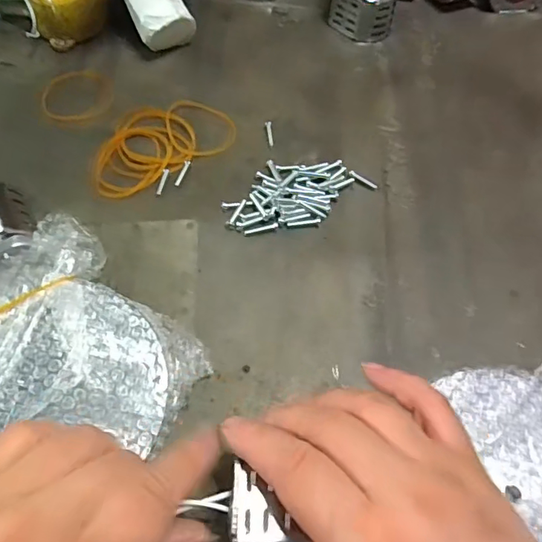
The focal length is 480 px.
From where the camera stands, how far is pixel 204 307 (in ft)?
0.954

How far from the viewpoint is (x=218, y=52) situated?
409 millimetres

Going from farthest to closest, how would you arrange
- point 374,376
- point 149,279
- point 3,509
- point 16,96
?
point 16,96
point 149,279
point 374,376
point 3,509

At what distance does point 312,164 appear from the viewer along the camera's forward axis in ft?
1.144

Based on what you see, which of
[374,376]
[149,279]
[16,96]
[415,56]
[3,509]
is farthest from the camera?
[415,56]

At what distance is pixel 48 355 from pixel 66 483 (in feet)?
0.298

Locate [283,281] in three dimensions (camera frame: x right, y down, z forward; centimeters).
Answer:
(0.8, 0.7, 30.6)

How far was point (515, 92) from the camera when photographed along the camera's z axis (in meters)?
0.393

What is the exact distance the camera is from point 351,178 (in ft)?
1.124

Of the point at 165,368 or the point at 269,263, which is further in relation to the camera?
the point at 269,263

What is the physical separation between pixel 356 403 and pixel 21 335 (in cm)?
17.4

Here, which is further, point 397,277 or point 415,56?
point 415,56

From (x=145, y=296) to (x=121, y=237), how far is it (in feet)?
0.158

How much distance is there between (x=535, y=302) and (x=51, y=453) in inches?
11.11

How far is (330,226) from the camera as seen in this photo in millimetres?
324

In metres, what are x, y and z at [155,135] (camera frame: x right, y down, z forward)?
(-0.086, -0.101, 0.356)

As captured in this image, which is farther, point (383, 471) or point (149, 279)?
point (149, 279)

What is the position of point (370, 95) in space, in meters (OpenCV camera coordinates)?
(0.082, -0.144, 0.391)

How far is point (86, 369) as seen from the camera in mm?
237

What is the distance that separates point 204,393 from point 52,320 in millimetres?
90

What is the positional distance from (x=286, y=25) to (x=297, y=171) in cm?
17.4

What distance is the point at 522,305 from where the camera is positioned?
0.998 feet

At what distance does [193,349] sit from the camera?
0.263 metres
